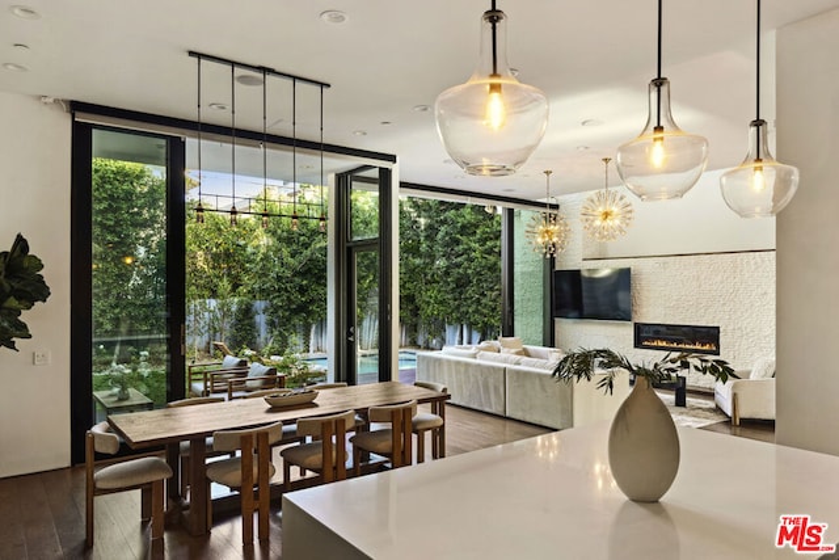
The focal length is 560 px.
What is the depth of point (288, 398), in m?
3.973
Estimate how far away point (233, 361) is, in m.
6.969
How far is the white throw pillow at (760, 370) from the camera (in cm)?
664.8
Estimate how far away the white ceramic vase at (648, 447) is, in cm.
164.5
